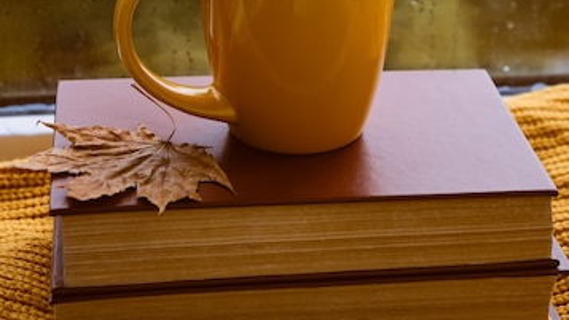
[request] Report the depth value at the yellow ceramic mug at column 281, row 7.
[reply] About 70.1cm from the camera.
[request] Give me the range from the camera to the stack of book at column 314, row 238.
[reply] Around 70.0cm.
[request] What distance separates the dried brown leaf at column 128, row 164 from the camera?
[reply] Looks like 71.2cm.
